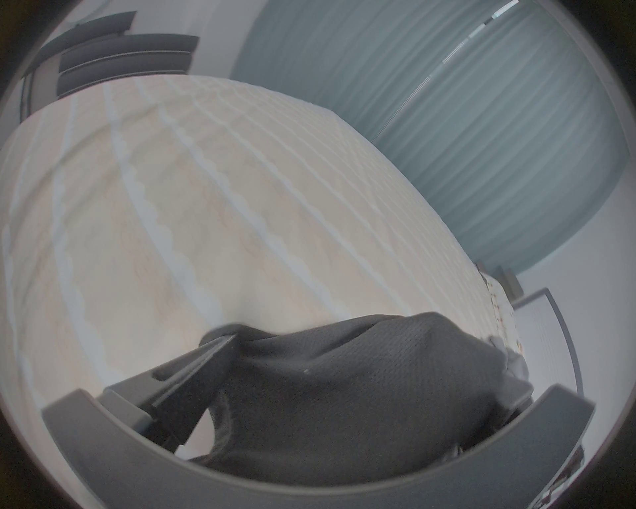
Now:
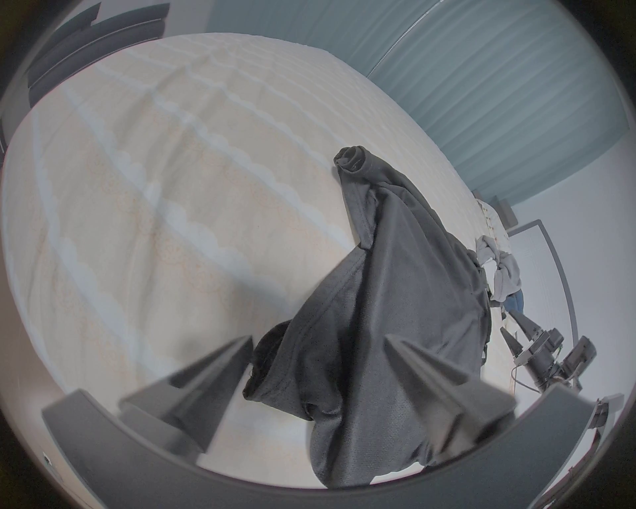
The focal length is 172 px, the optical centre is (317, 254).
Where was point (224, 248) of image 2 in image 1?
moved
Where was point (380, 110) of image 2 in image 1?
[376, 181]
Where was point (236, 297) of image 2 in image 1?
moved
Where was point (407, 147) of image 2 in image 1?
[403, 233]
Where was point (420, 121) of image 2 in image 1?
[423, 190]
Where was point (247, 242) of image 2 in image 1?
moved
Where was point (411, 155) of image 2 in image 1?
[407, 246]
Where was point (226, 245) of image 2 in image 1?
moved
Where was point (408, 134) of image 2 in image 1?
[407, 210]
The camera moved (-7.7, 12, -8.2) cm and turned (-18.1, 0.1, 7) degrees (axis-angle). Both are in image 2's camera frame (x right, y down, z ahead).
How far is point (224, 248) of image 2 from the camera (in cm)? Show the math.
Match in image 1: it moved, so can't triangulate
Estimated depth ≈ 10.1 cm
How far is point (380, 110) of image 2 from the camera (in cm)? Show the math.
Match in image 1: (376, 181)
Lens distortion: too large to triangulate
Estimated depth ≈ 42.7 cm
